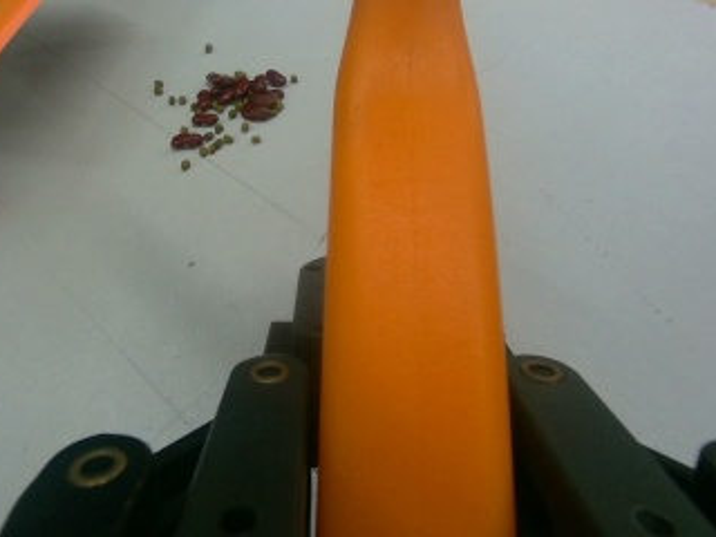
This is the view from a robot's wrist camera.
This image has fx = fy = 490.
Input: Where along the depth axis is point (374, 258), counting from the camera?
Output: Roughly 7.3 centimeters from the viewpoint.
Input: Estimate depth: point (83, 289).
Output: Roughly 20.3 centimeters from the viewpoint.
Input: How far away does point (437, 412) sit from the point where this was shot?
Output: Looks like 6.5 centimeters.
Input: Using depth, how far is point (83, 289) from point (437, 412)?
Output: Straight line: 18.9 centimeters.
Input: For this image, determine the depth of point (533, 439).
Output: Looks like 6.6 centimeters.
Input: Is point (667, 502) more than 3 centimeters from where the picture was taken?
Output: Yes
